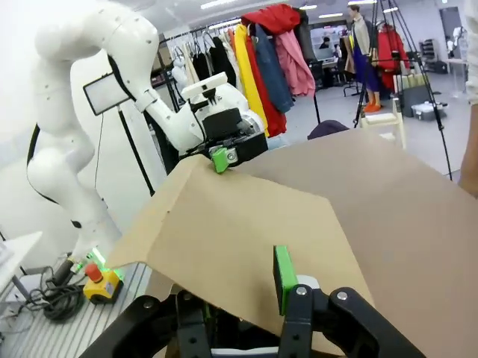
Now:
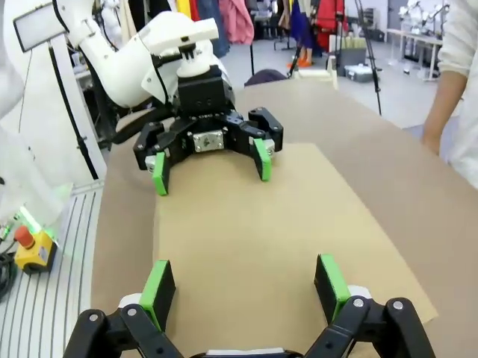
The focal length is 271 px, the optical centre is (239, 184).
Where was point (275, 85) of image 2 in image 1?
[325, 139]
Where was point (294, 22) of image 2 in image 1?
[358, 66]
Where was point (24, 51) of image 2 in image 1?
[96, 114]
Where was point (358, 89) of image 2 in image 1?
[425, 129]
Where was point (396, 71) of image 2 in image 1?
[461, 104]
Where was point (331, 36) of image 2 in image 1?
[394, 76]
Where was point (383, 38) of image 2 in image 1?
[446, 69]
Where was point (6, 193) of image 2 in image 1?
[81, 235]
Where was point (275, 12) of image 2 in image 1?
[340, 57]
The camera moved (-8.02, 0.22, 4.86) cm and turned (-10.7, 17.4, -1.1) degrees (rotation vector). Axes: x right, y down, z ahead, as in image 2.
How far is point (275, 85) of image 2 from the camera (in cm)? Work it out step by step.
In image 1: (325, 139)
Lens distortion: too large to triangulate
Depth ≈ 74.5 cm
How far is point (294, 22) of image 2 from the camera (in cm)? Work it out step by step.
In image 1: (358, 66)
Lens distortion: too large to triangulate
Depth ≈ 345.9 cm
